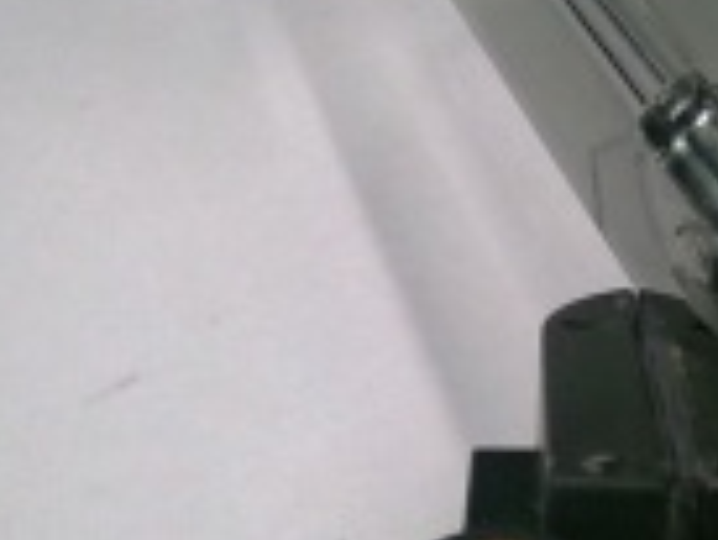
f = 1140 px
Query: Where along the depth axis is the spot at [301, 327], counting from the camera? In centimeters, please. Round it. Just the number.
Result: 15
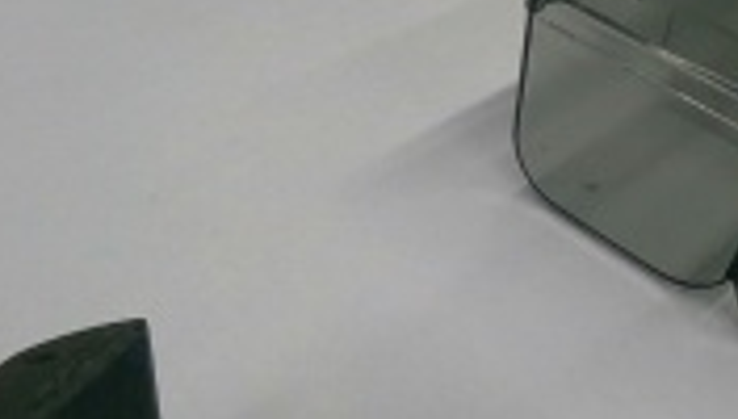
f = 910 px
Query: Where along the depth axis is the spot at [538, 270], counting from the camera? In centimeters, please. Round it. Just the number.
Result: 20
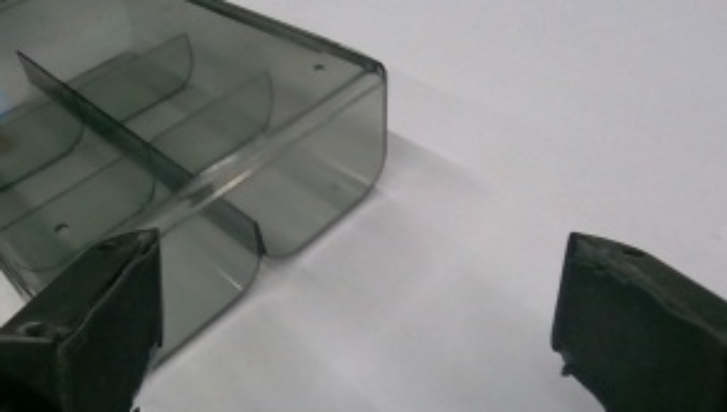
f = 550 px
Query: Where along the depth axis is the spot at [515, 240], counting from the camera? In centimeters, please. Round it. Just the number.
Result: 18
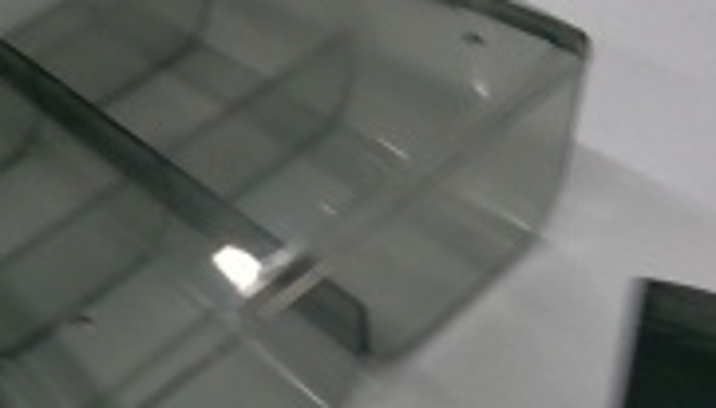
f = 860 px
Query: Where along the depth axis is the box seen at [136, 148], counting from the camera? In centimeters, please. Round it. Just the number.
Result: 19
